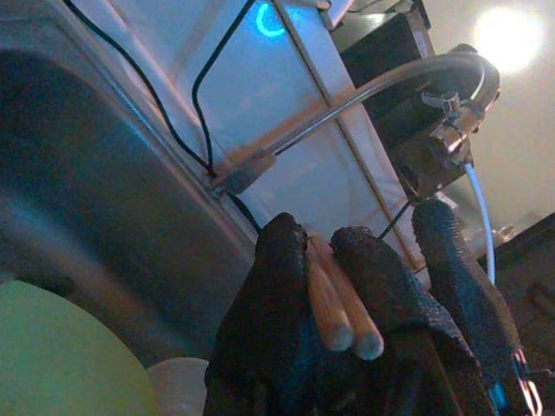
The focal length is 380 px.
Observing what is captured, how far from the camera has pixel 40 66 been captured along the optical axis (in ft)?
0.946

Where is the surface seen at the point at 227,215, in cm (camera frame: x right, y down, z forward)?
(-6.4, 1.1, 48.9)

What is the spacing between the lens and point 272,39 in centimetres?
46.2

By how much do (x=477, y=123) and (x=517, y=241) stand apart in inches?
13.09

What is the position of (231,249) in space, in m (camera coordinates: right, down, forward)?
(-0.060, 0.055, 0.495)

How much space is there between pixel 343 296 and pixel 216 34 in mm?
452

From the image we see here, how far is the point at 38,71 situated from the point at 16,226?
160 millimetres

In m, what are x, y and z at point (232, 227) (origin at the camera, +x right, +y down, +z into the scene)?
(-0.058, 0.025, 0.490)

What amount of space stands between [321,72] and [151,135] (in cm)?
22.7

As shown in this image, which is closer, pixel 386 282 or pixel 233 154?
pixel 386 282

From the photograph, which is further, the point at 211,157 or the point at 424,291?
the point at 211,157

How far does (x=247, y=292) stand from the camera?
0.230 feet

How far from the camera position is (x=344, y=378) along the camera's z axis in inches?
2.61

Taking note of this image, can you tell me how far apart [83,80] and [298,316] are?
346 mm

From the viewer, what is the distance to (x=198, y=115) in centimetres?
48.7

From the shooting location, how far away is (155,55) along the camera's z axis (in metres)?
0.450

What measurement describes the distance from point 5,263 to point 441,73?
0.476 meters

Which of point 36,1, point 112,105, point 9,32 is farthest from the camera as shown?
point 112,105

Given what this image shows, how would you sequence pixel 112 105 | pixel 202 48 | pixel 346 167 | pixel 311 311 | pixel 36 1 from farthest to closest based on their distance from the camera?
1. pixel 346 167
2. pixel 202 48
3. pixel 112 105
4. pixel 36 1
5. pixel 311 311

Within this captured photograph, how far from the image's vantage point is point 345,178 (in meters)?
0.584

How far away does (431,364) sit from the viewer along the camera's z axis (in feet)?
0.187

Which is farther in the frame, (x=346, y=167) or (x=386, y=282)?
(x=346, y=167)

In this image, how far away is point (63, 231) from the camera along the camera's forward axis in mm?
403
